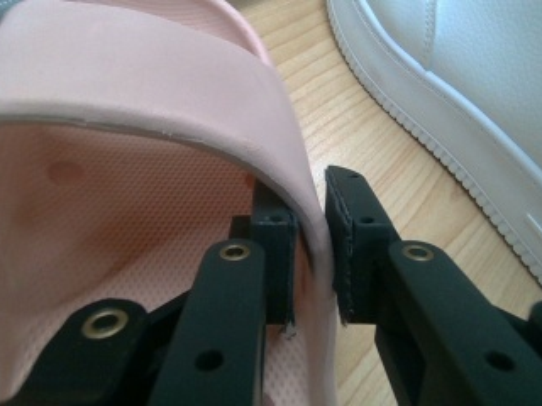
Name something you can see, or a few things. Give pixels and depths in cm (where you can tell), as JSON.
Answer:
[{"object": "slide", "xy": [94, 127]}, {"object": "white sneaker", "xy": [517, 109], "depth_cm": 13.7}]

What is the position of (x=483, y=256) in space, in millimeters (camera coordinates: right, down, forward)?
(93, 23, 158)

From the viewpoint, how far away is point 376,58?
7.21 inches

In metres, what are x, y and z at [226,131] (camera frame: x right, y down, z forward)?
(-0.010, -0.016, 0.080)

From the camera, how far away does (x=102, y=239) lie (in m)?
0.134

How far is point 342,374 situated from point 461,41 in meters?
0.141

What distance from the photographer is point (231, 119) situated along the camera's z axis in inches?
3.31

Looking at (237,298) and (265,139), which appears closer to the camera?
(237,298)

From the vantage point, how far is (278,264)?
82 millimetres

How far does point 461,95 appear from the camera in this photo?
154mm

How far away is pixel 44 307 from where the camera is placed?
0.116m

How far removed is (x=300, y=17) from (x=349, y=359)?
18.9cm

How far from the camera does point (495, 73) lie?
0.466ft

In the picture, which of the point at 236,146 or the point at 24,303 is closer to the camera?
the point at 236,146

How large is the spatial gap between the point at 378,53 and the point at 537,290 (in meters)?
0.131

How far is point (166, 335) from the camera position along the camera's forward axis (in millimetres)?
68

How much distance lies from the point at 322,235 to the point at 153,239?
7.6 centimetres
